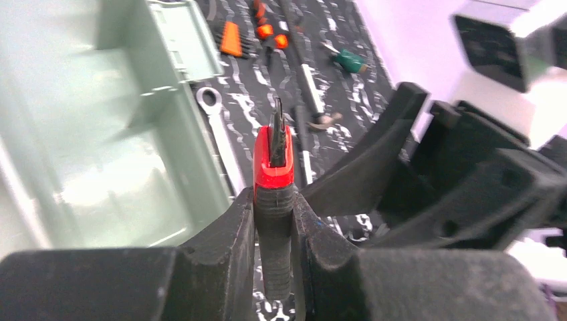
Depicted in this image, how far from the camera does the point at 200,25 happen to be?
314mm

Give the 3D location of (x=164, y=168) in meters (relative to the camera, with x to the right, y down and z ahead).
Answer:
(-0.140, 0.007, 0.354)

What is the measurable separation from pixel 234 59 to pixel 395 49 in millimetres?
441

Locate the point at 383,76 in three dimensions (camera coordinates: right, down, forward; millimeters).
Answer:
(243, -200, 664)

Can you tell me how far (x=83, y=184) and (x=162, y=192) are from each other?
0.264 ft

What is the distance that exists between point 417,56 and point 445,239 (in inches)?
25.56

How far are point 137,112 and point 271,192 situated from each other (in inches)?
9.89

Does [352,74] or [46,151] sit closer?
[46,151]

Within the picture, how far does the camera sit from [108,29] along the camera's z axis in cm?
31.4

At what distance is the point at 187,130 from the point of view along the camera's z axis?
0.295 meters

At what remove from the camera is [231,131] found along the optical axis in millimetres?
422

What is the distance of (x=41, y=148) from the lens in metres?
0.292

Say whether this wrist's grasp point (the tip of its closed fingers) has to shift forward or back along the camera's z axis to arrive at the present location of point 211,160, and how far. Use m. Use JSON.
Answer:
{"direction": "forward", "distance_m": 0.132}

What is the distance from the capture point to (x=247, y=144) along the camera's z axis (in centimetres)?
43.2

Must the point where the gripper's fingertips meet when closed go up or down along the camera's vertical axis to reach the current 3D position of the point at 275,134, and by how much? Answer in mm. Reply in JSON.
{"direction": "up", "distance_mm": 28}

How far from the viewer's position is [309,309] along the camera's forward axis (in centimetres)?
6.3

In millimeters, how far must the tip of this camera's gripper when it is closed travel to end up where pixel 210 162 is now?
149

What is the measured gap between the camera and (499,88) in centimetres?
15.3

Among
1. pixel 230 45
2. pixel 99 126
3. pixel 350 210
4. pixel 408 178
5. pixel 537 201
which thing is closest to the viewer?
pixel 537 201

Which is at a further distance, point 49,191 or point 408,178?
point 49,191

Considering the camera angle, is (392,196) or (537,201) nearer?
(537,201)

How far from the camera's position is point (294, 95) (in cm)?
50.3

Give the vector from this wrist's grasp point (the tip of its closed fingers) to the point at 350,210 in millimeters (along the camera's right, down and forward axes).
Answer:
(56, 18, 68)

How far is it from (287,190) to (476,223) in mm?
86

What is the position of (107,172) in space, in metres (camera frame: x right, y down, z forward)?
(-0.190, 0.011, 0.320)

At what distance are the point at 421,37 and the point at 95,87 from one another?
2.118ft

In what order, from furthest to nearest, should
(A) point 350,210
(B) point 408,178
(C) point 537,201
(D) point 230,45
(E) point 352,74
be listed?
1. (E) point 352,74
2. (D) point 230,45
3. (A) point 350,210
4. (B) point 408,178
5. (C) point 537,201
